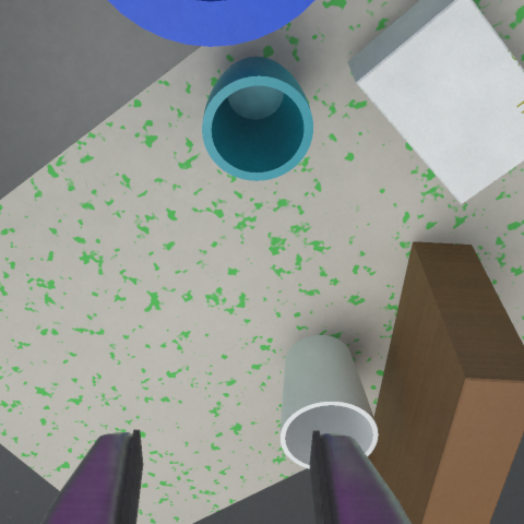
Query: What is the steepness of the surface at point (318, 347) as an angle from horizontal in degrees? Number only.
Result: 84
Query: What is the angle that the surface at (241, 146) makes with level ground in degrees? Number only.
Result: 83
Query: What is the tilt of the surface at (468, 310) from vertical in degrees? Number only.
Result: 0
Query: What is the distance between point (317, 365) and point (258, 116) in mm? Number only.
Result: 144
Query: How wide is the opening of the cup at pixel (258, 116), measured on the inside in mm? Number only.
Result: 40
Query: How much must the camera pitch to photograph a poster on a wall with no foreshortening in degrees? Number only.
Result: 58
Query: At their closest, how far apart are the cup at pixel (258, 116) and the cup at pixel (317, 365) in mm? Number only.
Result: 127
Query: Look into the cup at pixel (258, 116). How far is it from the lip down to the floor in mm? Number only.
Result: 48
